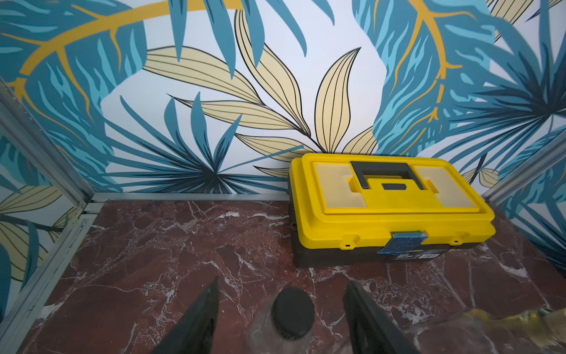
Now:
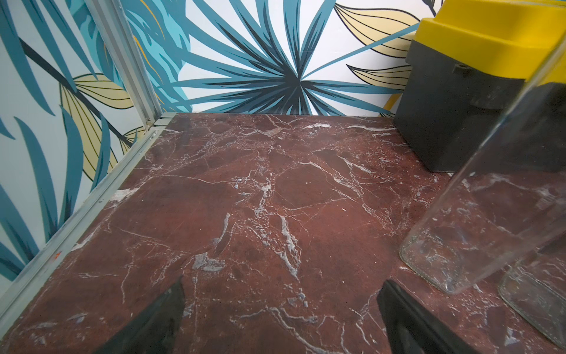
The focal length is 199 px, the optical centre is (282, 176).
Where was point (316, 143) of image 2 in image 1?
[221, 237]
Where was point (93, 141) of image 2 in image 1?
[20, 247]
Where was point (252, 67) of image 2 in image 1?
[173, 166]
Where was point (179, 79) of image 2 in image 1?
[107, 171]
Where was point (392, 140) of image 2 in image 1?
[282, 230]
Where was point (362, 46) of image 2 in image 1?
[262, 156]
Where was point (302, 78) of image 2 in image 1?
[218, 172]
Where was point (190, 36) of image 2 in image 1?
[112, 147]
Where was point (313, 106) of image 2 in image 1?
[231, 188]
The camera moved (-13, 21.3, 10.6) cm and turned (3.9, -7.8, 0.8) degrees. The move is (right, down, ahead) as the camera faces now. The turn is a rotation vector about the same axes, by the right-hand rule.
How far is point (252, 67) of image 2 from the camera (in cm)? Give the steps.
Match in image 1: (173, 166)
Lens distortion: small, but non-square pixels can throw off triangulation
Depth ≈ 38.9 cm
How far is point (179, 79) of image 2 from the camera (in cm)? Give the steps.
Match in image 1: (107, 171)
Lens distortion: small, but non-square pixels can throw off triangulation
Depth ≈ 40.2 cm
